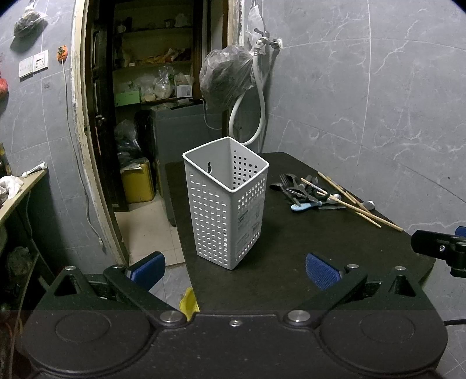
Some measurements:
If the white basket seen at (225, 175) had to go to where the white hose seen at (254, 59) is, what would the move be in the camera's left/right, up/down and forward/back directions? Give it in centimetres. right 9.2 centimetres; up 51.9 centimetres; forward 36.5 centimetres
Is the white basket seen at (225, 175) under 7 centimetres across? no
